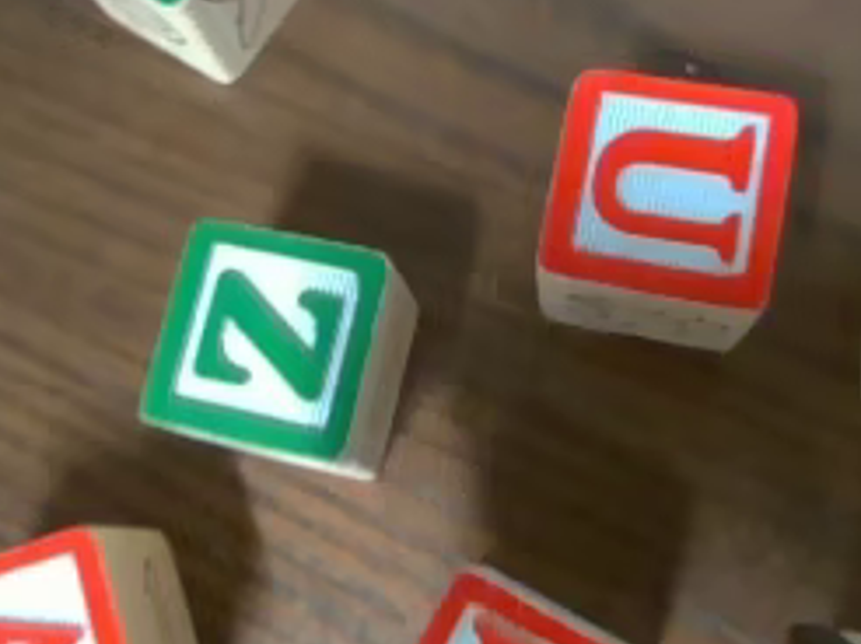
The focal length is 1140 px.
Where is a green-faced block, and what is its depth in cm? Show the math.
Position in the image: (288, 330)
Endpoints: (256, 453), (310, 239)
Size in the image = sqrt((310 - 256)^2 + (453 - 239)^2) = 221 px
Actual size: about 3.0 cm
Depth = focal length * actual size / size in the image = 1140 * 3.0 / 221 = 15.5 cm
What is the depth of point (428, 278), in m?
0.185
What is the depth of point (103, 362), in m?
0.192
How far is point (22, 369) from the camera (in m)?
0.194
